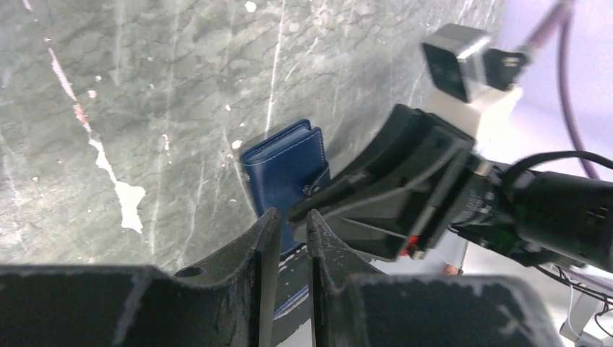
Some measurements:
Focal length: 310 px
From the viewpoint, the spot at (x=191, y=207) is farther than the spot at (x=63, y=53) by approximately seventy-eight millimetres.
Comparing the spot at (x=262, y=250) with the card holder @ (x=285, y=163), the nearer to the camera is the spot at (x=262, y=250).
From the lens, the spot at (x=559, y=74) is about five hundred thirty-three millimetres away.
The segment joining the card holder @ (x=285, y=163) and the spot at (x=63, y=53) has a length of one hundred sixty-two millimetres.
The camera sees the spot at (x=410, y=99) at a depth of three hundred eighty-nine millimetres.
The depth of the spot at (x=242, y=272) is seventy-five millimetres.
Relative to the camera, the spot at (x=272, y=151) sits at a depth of two hundred fifty-four millimetres.
